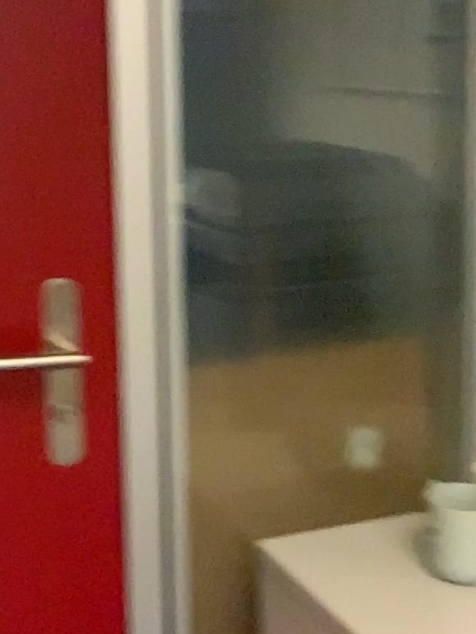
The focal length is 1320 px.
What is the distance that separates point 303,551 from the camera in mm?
1724

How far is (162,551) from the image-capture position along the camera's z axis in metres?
1.74

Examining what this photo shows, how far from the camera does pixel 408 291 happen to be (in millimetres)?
1964

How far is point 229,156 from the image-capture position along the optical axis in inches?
70.1

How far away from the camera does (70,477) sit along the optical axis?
1647 millimetres

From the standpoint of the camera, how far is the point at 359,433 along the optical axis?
1.95 meters

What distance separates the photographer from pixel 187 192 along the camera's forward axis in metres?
1.78
